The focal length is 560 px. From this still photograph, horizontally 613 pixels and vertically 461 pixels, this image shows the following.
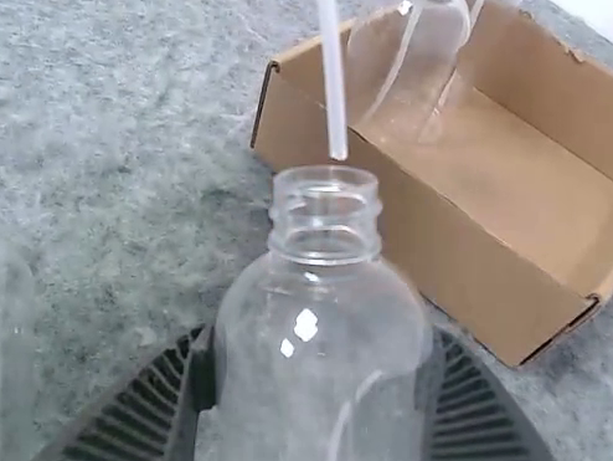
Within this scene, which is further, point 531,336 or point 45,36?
point 45,36

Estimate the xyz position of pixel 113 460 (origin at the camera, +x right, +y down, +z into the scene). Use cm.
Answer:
(-2.9, 3.5, 8.5)

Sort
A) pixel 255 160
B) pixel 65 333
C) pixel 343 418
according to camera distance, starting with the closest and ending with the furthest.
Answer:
pixel 343 418, pixel 65 333, pixel 255 160

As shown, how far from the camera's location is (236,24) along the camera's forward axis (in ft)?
1.065

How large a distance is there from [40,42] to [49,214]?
4.25 inches

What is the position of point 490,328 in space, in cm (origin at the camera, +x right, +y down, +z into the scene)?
(7.5, 4.0, 23.0)

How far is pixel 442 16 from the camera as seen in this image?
19.7 cm

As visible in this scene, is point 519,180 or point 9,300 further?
point 519,180

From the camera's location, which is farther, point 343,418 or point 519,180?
point 519,180

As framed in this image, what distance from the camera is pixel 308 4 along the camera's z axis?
357mm

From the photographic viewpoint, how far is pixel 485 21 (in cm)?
27.3

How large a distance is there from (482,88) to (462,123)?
0.037 metres

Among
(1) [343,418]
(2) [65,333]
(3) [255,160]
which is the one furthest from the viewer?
(3) [255,160]

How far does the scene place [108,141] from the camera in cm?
25.0

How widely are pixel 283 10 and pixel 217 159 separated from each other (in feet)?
0.450

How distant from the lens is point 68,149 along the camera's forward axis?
0.794ft

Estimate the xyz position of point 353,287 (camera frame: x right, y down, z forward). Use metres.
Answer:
(0.009, 0.011, 0.108)

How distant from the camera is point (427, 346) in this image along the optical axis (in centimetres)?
11.4

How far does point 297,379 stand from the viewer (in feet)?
0.345

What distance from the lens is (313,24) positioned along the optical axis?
34.4 cm

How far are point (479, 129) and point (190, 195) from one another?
0.171 meters

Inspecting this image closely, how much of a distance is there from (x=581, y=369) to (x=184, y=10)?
0.898 feet

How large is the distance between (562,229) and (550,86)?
0.082 m
